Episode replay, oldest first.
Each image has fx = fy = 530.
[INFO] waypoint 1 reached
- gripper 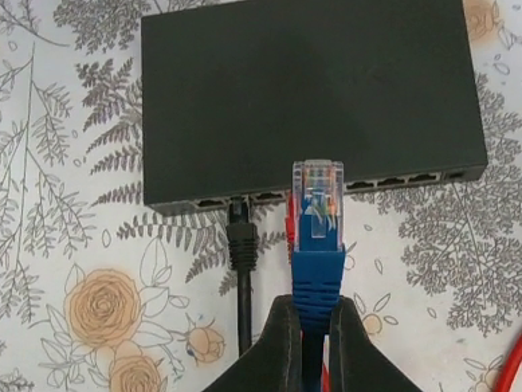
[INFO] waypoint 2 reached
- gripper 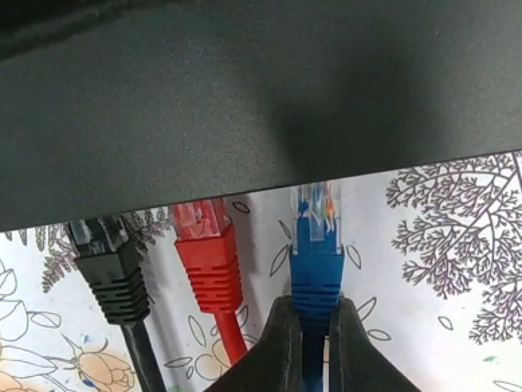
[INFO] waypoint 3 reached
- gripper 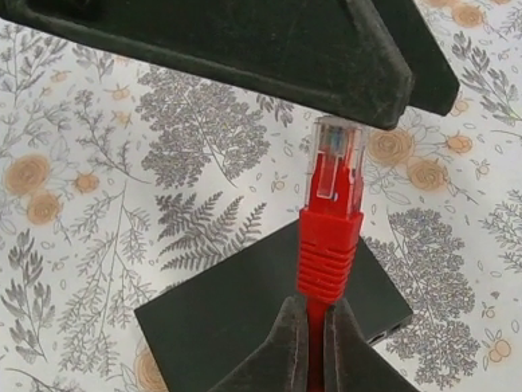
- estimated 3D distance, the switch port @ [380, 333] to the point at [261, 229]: 12.5 centimeters
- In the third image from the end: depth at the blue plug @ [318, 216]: 12.4 centimeters
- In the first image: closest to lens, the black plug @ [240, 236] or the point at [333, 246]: the point at [333, 246]
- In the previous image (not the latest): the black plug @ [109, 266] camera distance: 13.9 centimeters
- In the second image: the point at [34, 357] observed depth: 17.8 centimeters
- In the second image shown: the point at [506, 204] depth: 12.8 centimeters
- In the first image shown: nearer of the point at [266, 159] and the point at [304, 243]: the point at [304, 243]
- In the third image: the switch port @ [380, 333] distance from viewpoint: 32.4 centimeters
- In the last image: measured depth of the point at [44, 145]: 48.4 centimeters
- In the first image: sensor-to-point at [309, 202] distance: 12.4 centimeters
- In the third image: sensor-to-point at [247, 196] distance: 42.0 centimeters
